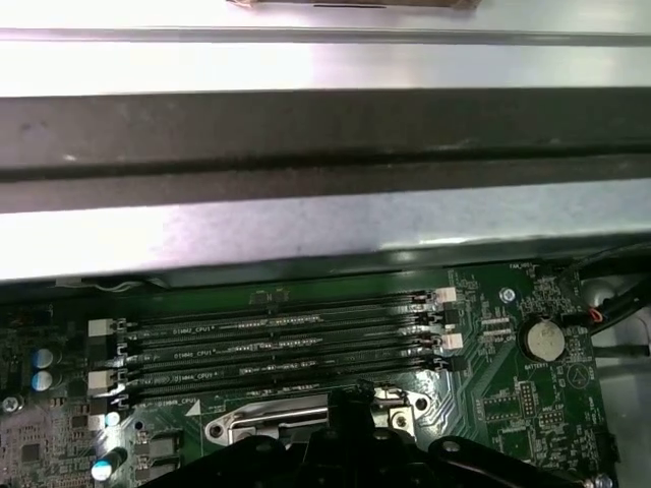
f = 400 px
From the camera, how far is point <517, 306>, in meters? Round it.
About 0.21 meters from the camera.
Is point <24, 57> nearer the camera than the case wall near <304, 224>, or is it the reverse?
The case wall near <304, 224> is closest.
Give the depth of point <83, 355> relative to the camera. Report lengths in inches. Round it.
Roughly 7 inches.
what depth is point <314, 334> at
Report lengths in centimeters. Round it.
I'd say 19 centimeters.
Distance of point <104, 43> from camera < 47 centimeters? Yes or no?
yes
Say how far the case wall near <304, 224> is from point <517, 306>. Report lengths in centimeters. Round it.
Somewhere around 19 centimeters.
